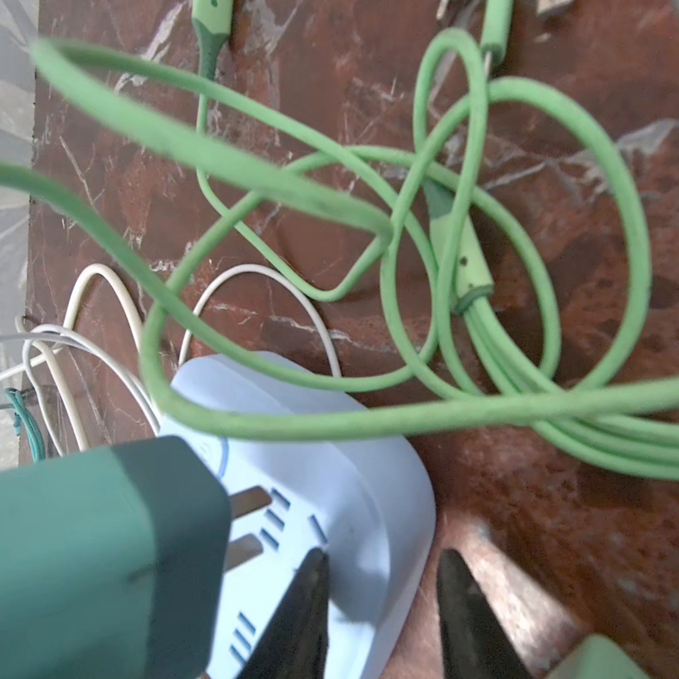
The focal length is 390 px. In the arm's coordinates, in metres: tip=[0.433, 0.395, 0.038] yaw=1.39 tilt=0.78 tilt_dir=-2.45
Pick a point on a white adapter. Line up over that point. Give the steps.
White adapter: pixel (353, 501)
Spot straight below the gripper: (375, 566)
Error right in the image ≈ -0.003 m
Error up in the image ≈ 0.016 m
Image right, in the arm's axes = (cos(yaw), sin(yaw)) = (cos(1.39), sin(1.39)) = (0.180, 0.984)
Image up, in the arm's axes = (-sin(yaw), cos(yaw)) = (-0.984, 0.180)
Move = error right × image right + error up × image up = -0.003 × (0.180, 0.984) + 0.016 × (-0.984, 0.180) = (-0.016, 0.000) m
Goal = tip + move = (0.433, 0.395) + (-0.016, 0.000) = (0.417, 0.395) m
Distance to move = √((-0.016)² + 0.000²) = 0.016 m
Already lined up (within 0.02 m)? 0.016 < 0.02, so yes
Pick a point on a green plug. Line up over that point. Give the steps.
Green plug: pixel (208, 36)
Spot straight below the gripper: (375, 566)
Error right in the image ≈ -0.095 m
Error up in the image ≈ 0.171 m
Image right, in the arm's axes = (cos(yaw), sin(yaw)) = (cos(1.39), sin(1.39)) = (0.180, 0.984)
Image up, in the arm's axes = (-sin(yaw), cos(yaw)) = (-0.984, 0.180)
Move = error right × image right + error up × image up = -0.095 × (0.180, 0.984) + 0.171 × (-0.984, 0.180) = (-0.185, -0.063) m
Goal = tip + move = (0.433, 0.395) + (-0.185, -0.063) = (0.248, 0.332) m
Distance to move = √((-0.185)² + (-0.063)²) = 0.195 m
Already lined up (within 0.02 m)? 0.195 ≥ 0.02, so no
